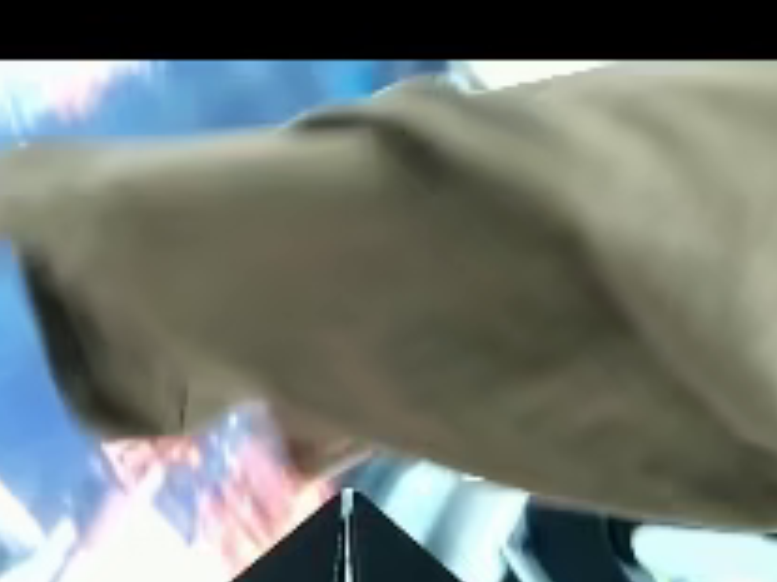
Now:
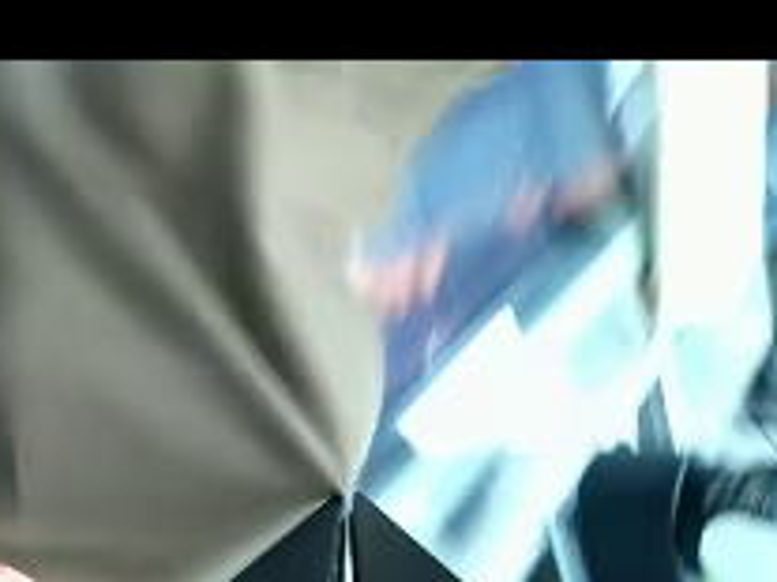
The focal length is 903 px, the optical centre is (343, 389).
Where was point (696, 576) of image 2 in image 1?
[642, 573]
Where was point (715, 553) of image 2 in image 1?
[649, 551]
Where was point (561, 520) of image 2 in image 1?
[518, 546]
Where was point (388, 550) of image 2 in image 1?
on the gripper
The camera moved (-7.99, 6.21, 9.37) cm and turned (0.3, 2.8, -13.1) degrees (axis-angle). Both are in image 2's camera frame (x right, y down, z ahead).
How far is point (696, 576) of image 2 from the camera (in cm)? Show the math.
Match in image 1: (642, 573)
Lens distortion: small
Corrected for the turn = (642, 573) rotated by (-0.3, -2.8, 13.1) degrees = (545, 633)
Parallax in x = 545 − 696 = -151 px
Pixels from centre = 545 − 343 = 202 px
Depth = (focal length × move right − pixels from centre × move ahead) / parallax = (903 × (-7.99) − 202 × 9.37) / (-151) = (-7214.97 − 1892.74) / (-151) = -9107.71 / (-151) = 60.3 cm
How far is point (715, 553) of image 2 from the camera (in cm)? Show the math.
Match in image 1: (649, 551)
Lens distortion: small
Corrected for the turn = (649, 551) rotated by (-0.3, -2.8, 13.1) degrees = (557, 613)
Parallax in x = 557 − 715 = -158 px
Pixels from centre = 557 − 343 = 214 px
Depth = (focal length × move right − pixels from centre × move ahead) / parallax = (903 × (-7.99) − 214 × 9.37) / (-158) = (-7214.97 − 2005.18) / (-158) = -9220.15 / (-158) = 58.4 cm
